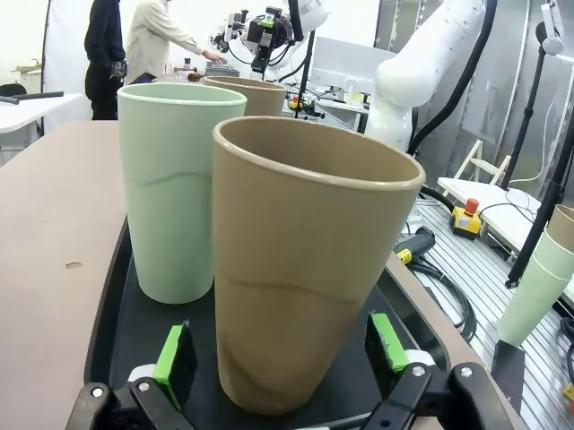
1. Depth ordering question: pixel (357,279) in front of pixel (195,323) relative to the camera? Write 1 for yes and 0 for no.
1
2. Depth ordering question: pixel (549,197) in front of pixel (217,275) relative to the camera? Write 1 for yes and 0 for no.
0
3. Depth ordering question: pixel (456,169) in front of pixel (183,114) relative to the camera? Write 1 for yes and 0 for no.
0
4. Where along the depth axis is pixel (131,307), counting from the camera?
22.2 cm from the camera.
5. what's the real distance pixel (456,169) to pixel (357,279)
Looks like 340.6 cm.
